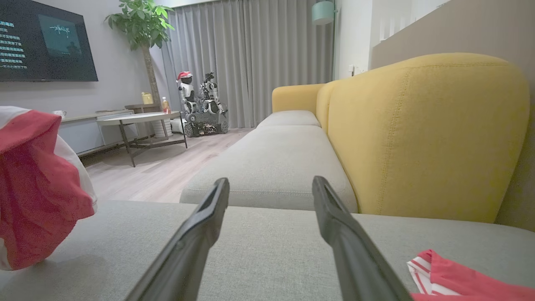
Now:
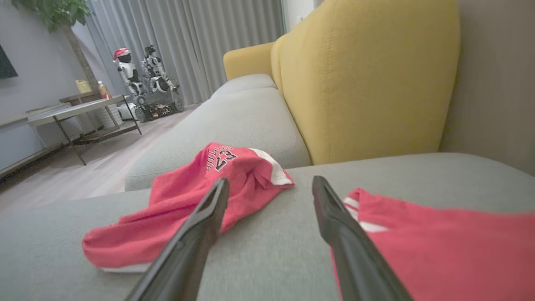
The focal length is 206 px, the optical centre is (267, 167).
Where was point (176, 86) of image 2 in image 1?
[225, 110]
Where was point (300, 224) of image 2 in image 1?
hidden
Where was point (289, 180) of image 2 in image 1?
hidden
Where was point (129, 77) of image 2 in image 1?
[186, 97]
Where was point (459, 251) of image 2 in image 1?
out of view
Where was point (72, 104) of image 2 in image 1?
[135, 112]
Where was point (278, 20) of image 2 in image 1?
[329, 65]
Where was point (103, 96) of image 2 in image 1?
[163, 110]
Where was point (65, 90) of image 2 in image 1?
[132, 98]
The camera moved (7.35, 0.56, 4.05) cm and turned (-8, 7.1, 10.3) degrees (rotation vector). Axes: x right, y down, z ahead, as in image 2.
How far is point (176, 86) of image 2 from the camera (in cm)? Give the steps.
In image 1: (225, 110)
Lens distortion: small
Corrected for the turn = (225, 110) rotated by (8, -7.1, -10.3) degrees = (182, 87)
Parallax in x = 182 − 176 = 6 px, too small to triangulate
Estimated depth ≈ 312.1 cm
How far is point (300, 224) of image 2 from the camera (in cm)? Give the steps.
In image 1: hidden, so can't triangulate
Estimated depth ≈ 25.1 cm
